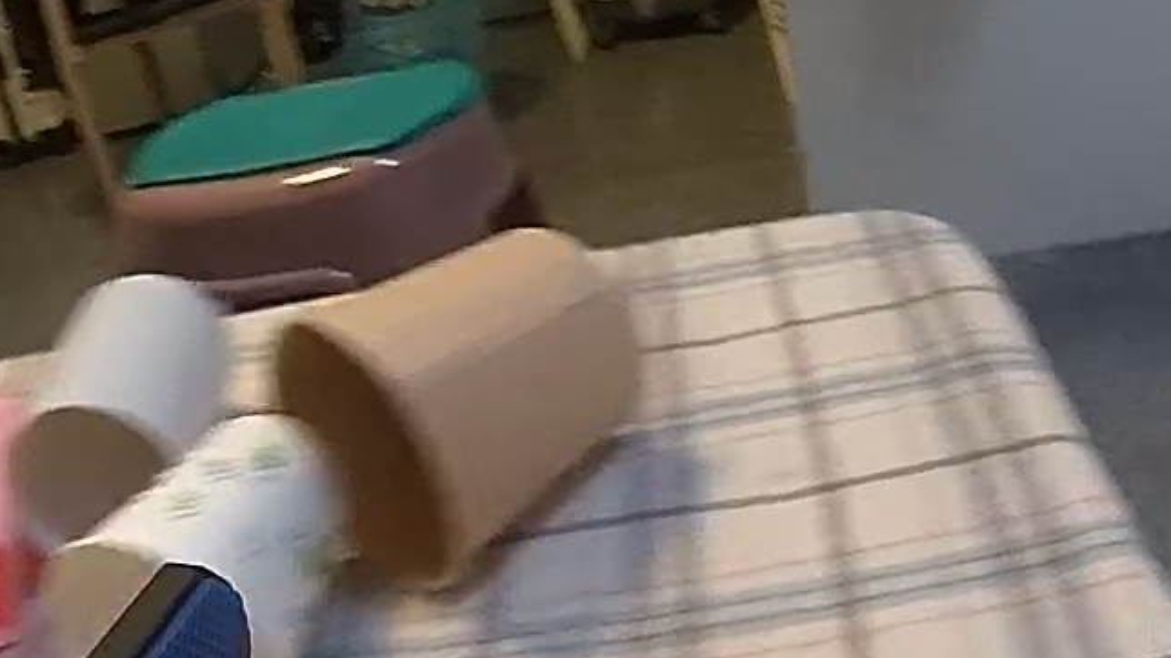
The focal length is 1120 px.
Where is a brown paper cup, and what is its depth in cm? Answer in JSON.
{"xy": [462, 384], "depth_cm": 29.1}
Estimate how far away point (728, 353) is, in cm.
40.6
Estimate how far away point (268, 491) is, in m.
0.290
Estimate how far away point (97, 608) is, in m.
0.249
